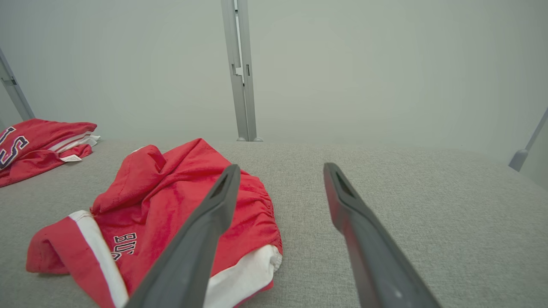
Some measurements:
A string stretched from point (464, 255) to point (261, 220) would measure 218 mm.
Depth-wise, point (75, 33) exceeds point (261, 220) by 504 mm.
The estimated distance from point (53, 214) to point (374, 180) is 471 mm.
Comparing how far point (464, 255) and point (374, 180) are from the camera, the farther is point (374, 180).
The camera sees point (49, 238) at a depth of 195 mm.
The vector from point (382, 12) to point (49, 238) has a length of 797 mm.
